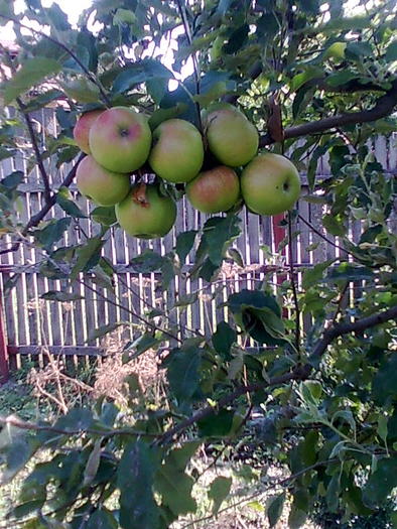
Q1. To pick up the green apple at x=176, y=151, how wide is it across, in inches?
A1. 2.8 inches

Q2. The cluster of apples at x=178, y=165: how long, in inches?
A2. 9.7 inches

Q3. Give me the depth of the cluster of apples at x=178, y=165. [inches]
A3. 39.2 inches

